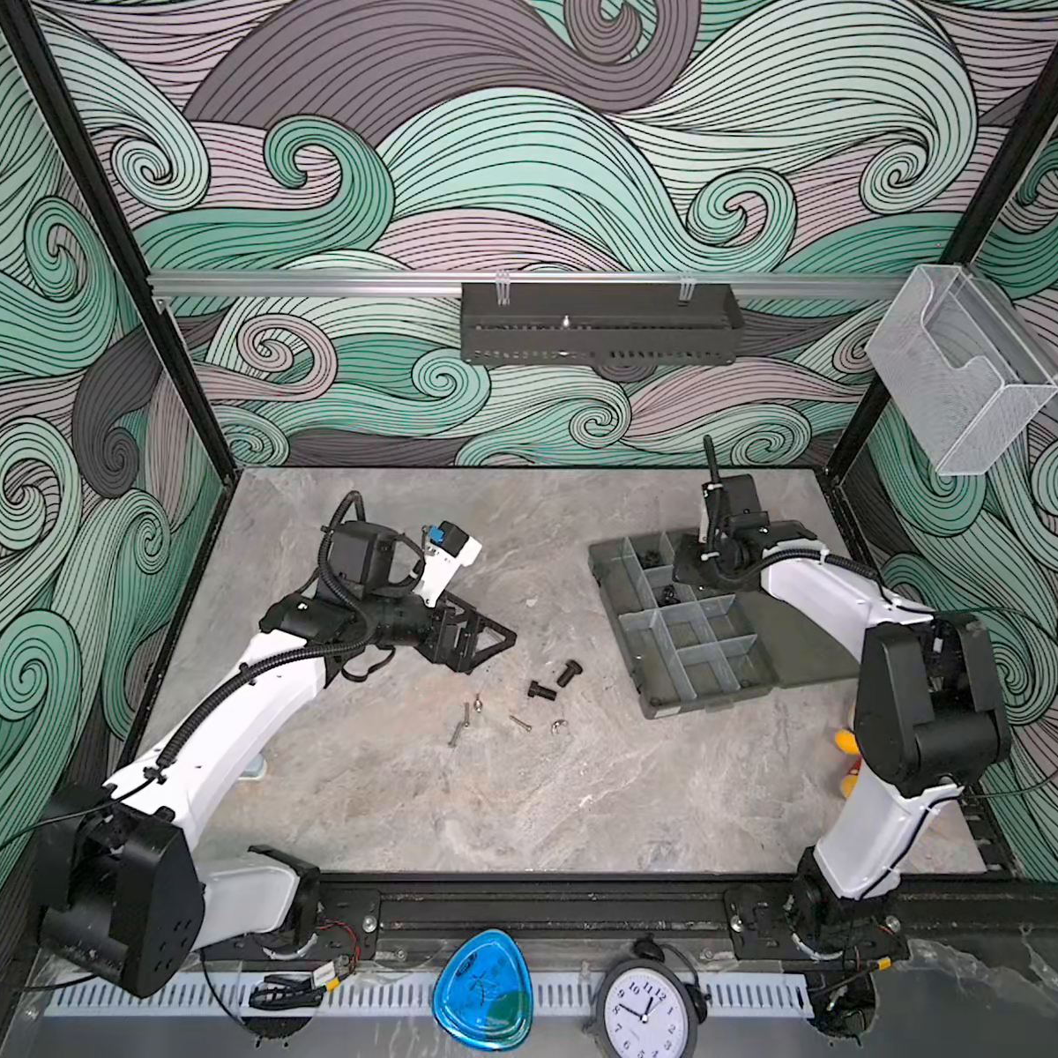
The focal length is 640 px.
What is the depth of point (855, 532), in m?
1.204
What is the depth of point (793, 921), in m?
0.736
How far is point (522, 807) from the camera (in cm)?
84.3
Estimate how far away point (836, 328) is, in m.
1.050
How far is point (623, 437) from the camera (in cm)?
123.3
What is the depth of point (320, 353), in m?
1.089
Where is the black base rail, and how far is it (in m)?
(555, 922), 0.761 m
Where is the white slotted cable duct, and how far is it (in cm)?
(561, 997), 71.1 cm
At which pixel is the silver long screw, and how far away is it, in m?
(467, 706), 0.932 m
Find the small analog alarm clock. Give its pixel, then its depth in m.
(651, 1003), 0.680 m
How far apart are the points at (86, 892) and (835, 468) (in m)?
1.287
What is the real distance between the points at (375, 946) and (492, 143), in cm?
99.8
